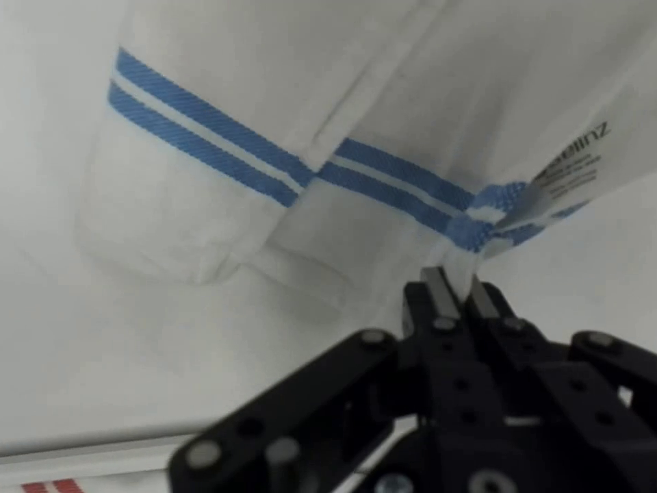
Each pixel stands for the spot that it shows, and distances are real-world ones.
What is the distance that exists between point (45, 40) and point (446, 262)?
8.00 inches

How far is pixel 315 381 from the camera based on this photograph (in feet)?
0.35

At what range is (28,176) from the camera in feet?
0.86

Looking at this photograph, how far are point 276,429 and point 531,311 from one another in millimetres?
226

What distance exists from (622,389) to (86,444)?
35.7cm

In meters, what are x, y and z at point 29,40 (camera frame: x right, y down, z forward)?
(-0.133, -0.092, 0.232)

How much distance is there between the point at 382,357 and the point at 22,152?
0.753 ft

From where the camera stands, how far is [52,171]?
0.26 metres

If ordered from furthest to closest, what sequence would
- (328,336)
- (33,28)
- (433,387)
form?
(328,336) > (33,28) > (433,387)

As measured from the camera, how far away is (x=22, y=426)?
1.157 feet

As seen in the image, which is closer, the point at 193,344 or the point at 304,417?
the point at 304,417

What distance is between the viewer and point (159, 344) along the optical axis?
1.024ft

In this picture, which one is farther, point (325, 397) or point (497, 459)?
point (325, 397)

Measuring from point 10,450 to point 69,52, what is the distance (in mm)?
287

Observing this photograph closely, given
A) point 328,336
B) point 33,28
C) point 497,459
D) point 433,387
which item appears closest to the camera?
point 497,459

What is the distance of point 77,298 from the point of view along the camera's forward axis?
0.981 feet

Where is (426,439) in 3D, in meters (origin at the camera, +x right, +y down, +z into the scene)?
(0.018, 0.036, 0.092)

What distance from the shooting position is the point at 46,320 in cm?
30.8

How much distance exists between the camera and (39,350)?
12.58 inches

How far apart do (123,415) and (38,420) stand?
2.33 inches

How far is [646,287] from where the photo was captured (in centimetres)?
26.8

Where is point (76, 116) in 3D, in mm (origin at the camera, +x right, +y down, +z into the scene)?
(-120, -62, 247)
